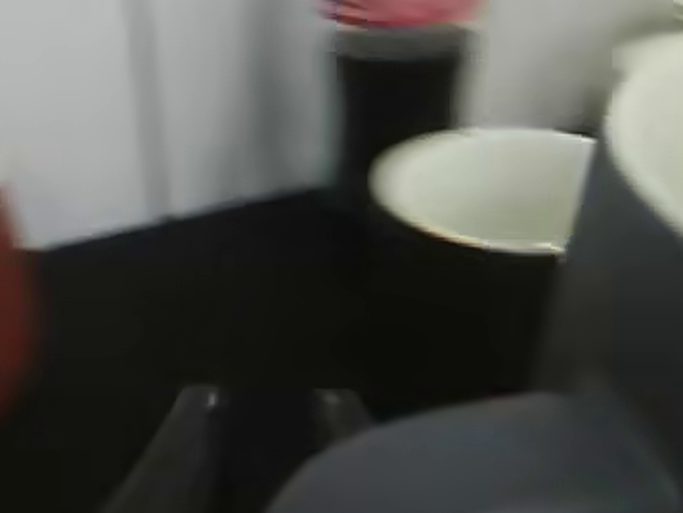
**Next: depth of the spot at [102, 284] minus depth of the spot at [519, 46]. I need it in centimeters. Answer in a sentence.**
My estimate is -10.5 cm.

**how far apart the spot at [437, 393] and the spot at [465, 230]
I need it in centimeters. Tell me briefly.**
Somewhere around 5.8 cm.

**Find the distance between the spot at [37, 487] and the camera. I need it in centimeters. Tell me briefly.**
Depth: 28.2 cm.

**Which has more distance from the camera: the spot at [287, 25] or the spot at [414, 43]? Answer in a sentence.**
That's the spot at [287, 25].

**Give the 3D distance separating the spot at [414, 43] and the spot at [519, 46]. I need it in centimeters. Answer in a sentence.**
They're about 16.5 cm apart.

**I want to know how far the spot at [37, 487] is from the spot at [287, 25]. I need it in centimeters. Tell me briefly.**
Somewhere around 23.2 cm.

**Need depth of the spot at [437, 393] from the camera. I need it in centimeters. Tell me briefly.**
About 26.7 cm.

